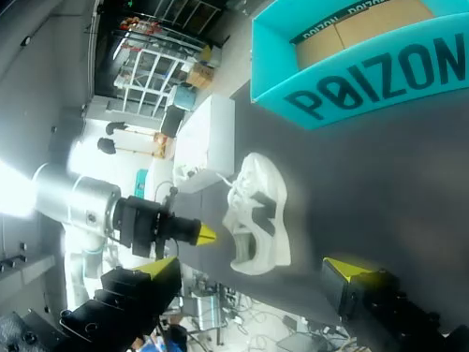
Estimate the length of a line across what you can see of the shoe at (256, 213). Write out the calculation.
True span ~ 12.6 cm
Edges: (226, 215), (283, 212)
Apparent span = sqrt((283 - 226)**2 + (215 - 212)**2) = 57 px
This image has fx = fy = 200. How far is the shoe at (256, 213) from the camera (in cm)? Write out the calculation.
Distance from the camera = focal length * true span / apparent span = 200 * 12.6 / 57 = 44.2 cm
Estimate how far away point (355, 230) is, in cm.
30.6
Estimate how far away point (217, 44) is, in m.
2.871
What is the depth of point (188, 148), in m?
0.793
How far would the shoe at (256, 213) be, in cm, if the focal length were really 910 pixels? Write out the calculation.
Distance from the camera = focal length * true span / apparent span = 910 * 12.6 / 57 = 201.2 cm
